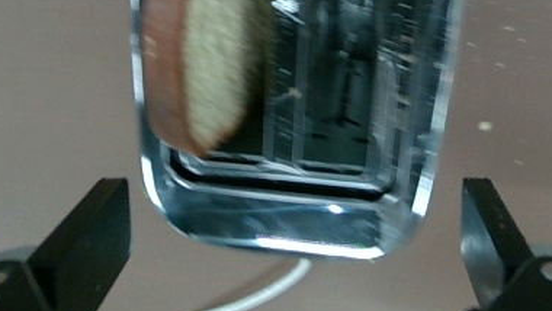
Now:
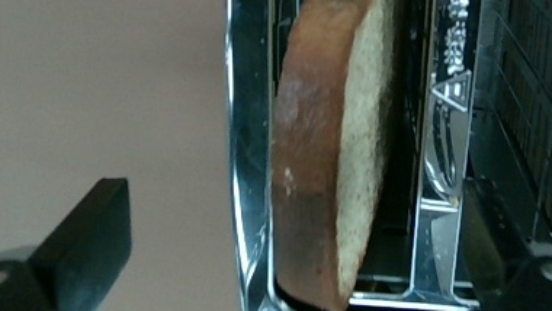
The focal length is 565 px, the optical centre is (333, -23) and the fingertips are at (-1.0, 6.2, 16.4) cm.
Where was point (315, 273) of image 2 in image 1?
[166, 112]
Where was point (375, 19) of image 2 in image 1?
out of view
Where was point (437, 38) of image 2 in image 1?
out of view
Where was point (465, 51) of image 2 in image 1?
out of view
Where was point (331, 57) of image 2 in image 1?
out of view
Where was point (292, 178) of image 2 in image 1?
[151, 43]
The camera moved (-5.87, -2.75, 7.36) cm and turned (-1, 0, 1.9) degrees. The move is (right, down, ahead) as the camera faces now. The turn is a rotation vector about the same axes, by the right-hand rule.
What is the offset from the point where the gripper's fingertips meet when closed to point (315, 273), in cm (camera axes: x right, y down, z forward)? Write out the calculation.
Match in image 1: (166, 112)
Lens distortion: small
Without the rotation = (166, 112) rotated by (1, 0, -1.9) degrees = (171, 107)
Shift in y = 107 - 273 = -166 px
Pixels from centre = 107 - (-23) = 130 px
Depth = (focal length * move down - pixels from centre * move ahead) / shift = (565 * (-2.75) - 130 * 7.36) / (-166) = (-1553.75 - 956.8) / (-166) = -2510.55 / (-166) = 15.1 cm
Right of the camera = (x - centre x) * depth / focal length = (315 - 333) * 15.1 / 565 = -0.5 cm
Down from the camera = (y - centre y) * depth / focal length = (273 - (-23)) * 15.1 / 565 = 7.9 cm
From the fingertips = (right, down, depth) - fingertips = (-0.5, 7.9, 15.1) - (-1.0, 6.2, 16.4) = (0.5, 1.7, -1.3) cm
Between the fingers? maybe
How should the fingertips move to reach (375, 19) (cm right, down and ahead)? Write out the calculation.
Match in image 1: out of view, so can't triangulate
Estimated depth: about 17.1 cm
Right of the camera = (x - centre x) * depth / focal length = (375 - 333) * 17.1 / 565 = 1.3 cm
Down from the camera = (y - centre y) * depth / focal length = (19 - (-23)) * 17.1 / 565 = 1.3 cm
From the fingertips = (right, down, depth) - fingertips = (1.3, 1.3, 17.1) - (-1.0, 6.2, 16.4) = (2.3, -4.9, 0.7) cm
Between the fingers? no
